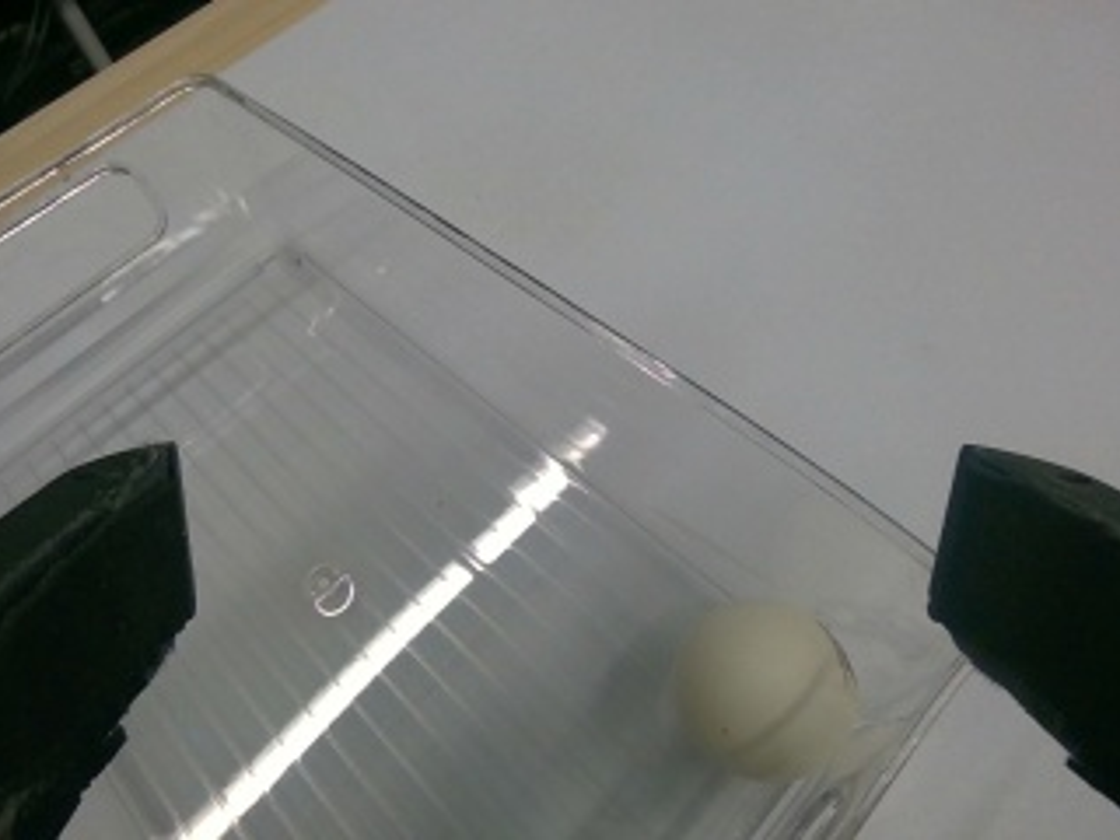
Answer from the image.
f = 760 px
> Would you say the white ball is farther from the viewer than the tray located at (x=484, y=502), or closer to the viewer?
closer
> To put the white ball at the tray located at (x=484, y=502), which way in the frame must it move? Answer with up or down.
up
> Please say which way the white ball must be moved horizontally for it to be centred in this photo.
left
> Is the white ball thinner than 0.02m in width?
no
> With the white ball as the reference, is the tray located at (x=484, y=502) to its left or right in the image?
left
